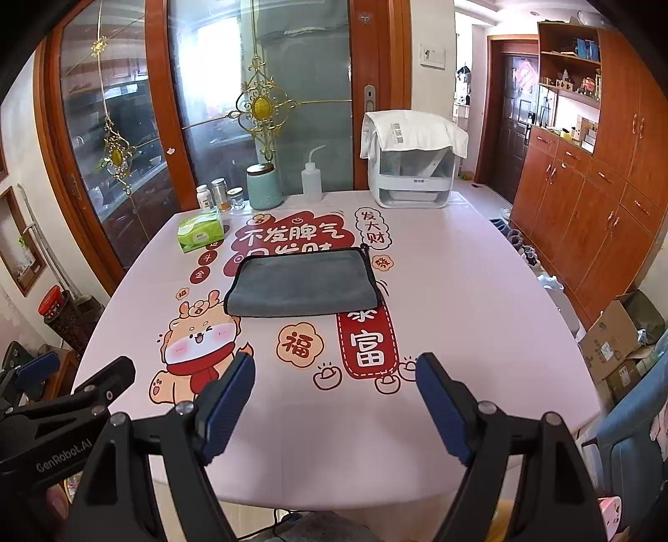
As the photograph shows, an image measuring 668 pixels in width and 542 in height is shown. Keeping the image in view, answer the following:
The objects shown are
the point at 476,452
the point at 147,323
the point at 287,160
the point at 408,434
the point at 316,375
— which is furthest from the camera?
the point at 287,160

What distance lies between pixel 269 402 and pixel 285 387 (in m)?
0.035

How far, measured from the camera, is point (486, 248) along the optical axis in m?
0.606

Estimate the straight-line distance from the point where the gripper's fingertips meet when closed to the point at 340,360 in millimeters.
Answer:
287

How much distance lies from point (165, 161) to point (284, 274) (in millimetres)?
787

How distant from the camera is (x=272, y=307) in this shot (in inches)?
18.28

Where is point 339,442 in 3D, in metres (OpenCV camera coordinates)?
(0.006, 0.216, 0.306)

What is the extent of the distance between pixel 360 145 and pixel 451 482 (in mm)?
928

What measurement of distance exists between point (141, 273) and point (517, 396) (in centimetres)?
95.1

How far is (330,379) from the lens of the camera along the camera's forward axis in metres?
0.379

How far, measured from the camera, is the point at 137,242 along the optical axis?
3.279ft

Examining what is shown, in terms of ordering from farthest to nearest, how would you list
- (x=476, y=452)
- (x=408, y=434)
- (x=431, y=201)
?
(x=431, y=201) > (x=408, y=434) > (x=476, y=452)

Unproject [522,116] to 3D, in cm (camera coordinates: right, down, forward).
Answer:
(211.4, -192.3, 180.7)

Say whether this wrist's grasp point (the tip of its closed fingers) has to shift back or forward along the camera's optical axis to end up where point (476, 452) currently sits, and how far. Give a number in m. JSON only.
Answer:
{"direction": "back", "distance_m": 0.069}

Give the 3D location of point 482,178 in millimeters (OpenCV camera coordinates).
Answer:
(2012, -1478, 2846)

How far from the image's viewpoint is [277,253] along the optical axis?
0.617 meters

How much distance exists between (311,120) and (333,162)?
0.179 m

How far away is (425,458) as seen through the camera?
0.914 feet

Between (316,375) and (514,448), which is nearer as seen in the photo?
(514,448)

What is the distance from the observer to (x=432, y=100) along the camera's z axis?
2.102 feet

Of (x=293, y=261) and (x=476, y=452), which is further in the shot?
(x=293, y=261)

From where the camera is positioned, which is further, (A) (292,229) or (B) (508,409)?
(A) (292,229)

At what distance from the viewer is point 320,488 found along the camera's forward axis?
259 millimetres

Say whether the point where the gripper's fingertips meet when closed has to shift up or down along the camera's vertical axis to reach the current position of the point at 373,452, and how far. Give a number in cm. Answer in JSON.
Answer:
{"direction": "down", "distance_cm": 19.0}

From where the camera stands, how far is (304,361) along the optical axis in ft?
1.322

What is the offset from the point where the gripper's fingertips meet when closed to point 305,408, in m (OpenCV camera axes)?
(-0.044, 0.143, 0.216)

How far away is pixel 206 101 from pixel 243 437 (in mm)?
957
